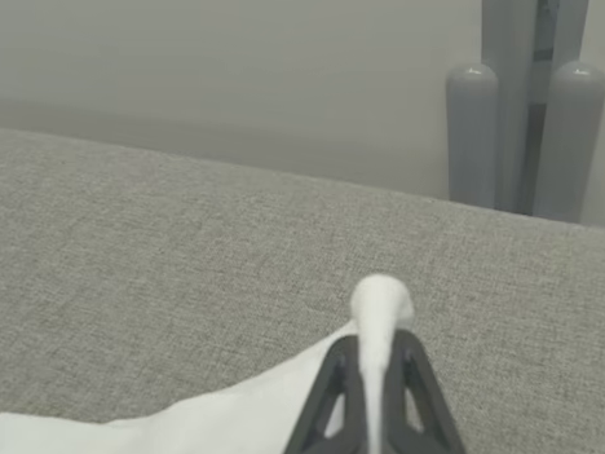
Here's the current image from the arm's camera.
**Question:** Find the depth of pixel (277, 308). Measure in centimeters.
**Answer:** About 19.6 cm.

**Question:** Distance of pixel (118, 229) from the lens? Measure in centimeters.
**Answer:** About 24.1 cm.

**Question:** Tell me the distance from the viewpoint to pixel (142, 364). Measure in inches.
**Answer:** About 7.5 in.

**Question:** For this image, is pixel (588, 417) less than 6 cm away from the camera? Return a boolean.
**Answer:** False

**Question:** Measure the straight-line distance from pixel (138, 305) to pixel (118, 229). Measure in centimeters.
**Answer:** About 4.2 cm.

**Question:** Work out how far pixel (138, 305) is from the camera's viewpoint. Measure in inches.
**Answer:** About 8.2 in.

